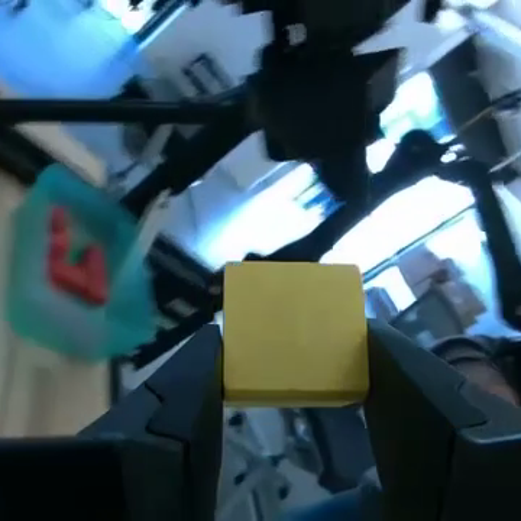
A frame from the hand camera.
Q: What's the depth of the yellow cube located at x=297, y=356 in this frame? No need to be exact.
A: 99 mm.
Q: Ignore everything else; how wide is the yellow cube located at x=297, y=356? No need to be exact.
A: 31 mm.
